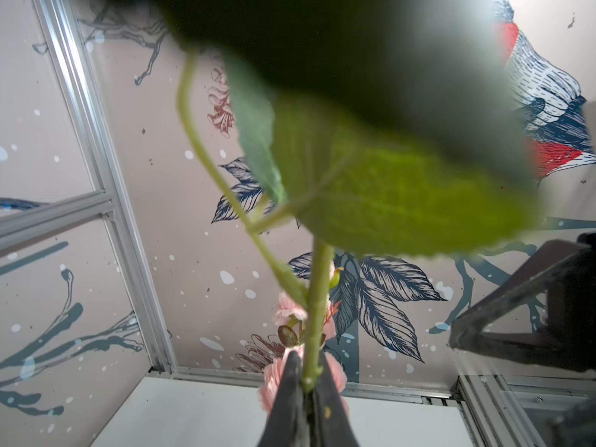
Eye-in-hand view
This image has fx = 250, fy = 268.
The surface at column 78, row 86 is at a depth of 461 mm.
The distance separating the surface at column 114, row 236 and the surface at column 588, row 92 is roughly 857 mm.
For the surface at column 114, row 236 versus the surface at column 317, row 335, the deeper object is the surface at column 114, row 236.
